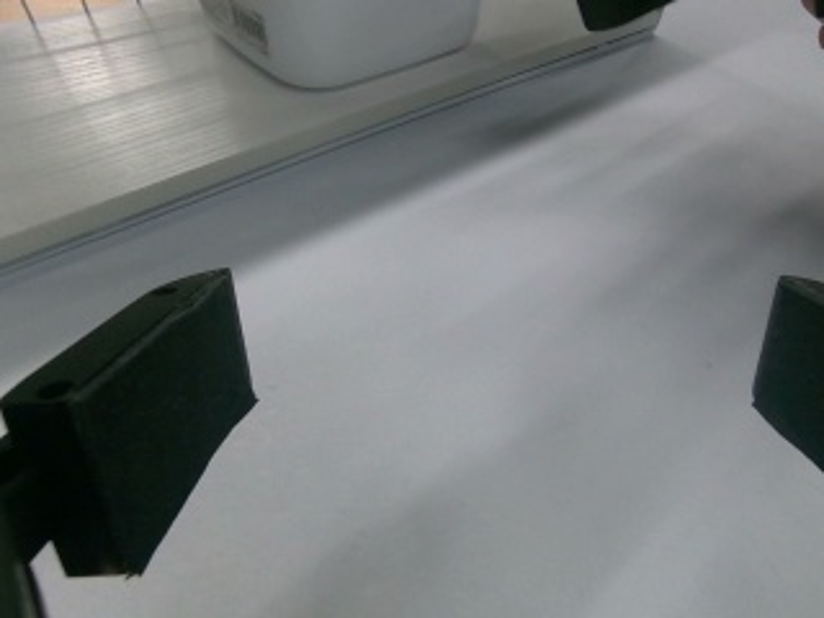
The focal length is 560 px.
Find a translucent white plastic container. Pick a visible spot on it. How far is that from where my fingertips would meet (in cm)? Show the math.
Where the fingertips would meet: pixel (513, 319), depth ≈ 11.2 cm
Translucent white plastic container: pixel (325, 45), depth ≈ 22.9 cm
Forward = object depth - fingertip depth = 22.9 - 11.2 = 11.7 cm
Right of the fingertips ≈ -6.7 cm
Down from the fingertips ≈ -11.1 cm
Straight-line distance = √(forward² + right² + down²) = √(11.7² + (-6.7)² + (-11.1)²) = 17.5 cm
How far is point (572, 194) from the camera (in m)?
0.244
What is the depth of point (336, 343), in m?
0.180
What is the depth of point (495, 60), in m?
0.284
